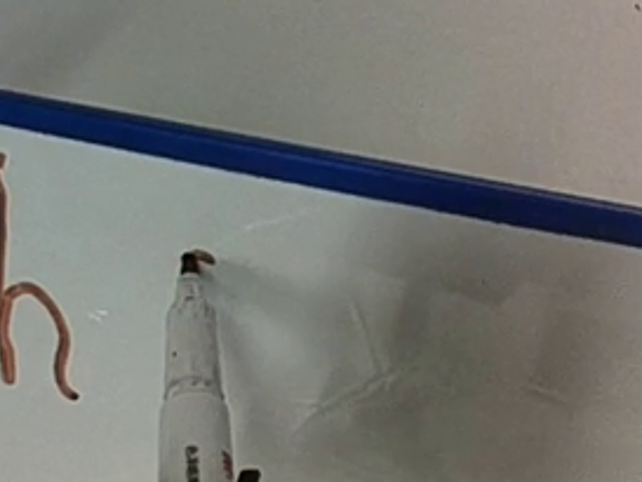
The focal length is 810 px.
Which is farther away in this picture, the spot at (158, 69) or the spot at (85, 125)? I'd go with the spot at (158, 69).
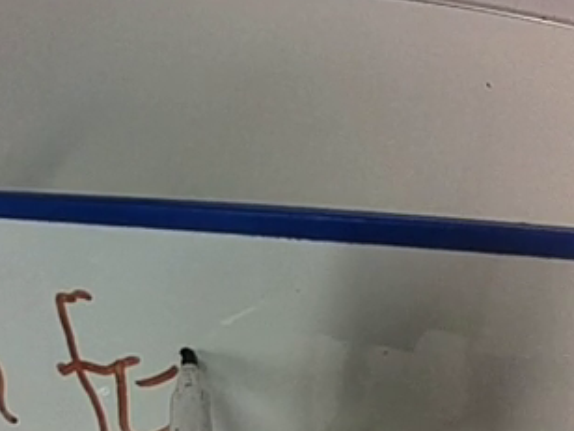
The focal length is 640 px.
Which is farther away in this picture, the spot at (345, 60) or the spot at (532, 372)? I'd go with the spot at (345, 60).
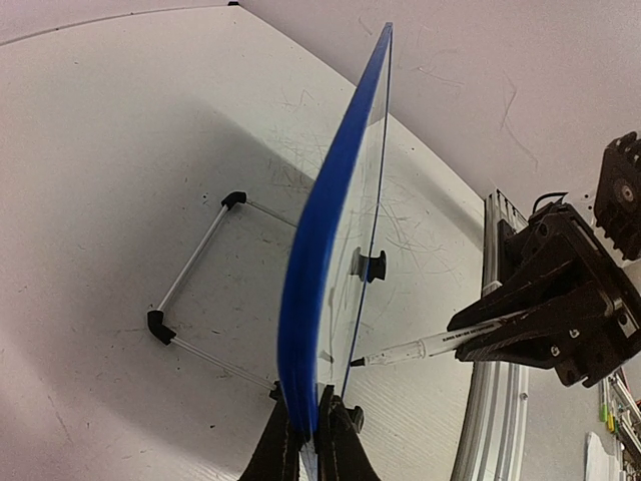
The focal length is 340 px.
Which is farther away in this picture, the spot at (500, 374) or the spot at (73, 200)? I'd go with the spot at (500, 374).
